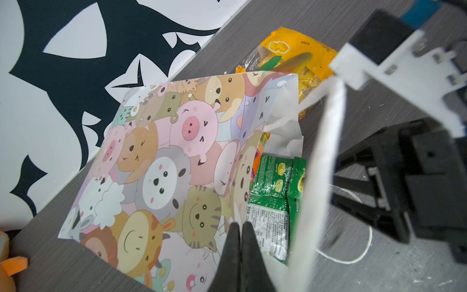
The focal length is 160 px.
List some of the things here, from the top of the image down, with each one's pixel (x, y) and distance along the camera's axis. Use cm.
yellow snack bag: [286, 50], 28.2 cm
green snack packet: [272, 178], 25.0 cm
green snack packet: [295, 189], 24.1 cm

